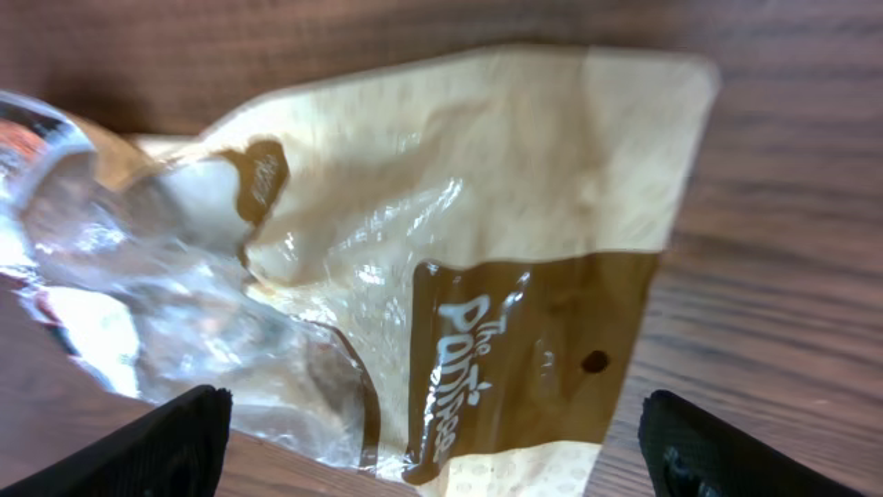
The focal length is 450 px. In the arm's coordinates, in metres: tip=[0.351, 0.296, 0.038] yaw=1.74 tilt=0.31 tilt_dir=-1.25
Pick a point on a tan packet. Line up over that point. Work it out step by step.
Tan packet: pixel (461, 239)
Where the gripper would land: (482, 300)
Offset right in the image: about -0.002 m
Offset up in the image: about 0.029 m
Image right, in the arm's axes = (cos(yaw), sin(yaw)) = (cos(1.74), sin(1.74)) = (-0.168, 0.986)
Image up, in the arm's axes = (-sin(yaw), cos(yaw)) = (-0.986, -0.168)
Move = offset right * image right + offset up * image up = -0.002 * (-0.168, 0.986) + 0.029 * (-0.986, -0.168) = (-0.028, -0.007) m
Goal = tip + move = (0.351, 0.296) + (-0.028, -0.007) = (0.323, 0.289) m
Distance to move = sqrt((-0.028)^2 + (-0.007)^2) = 0.029 m
Lined up before the move (within 0.02 m)? 0.029 >= 0.02, so no
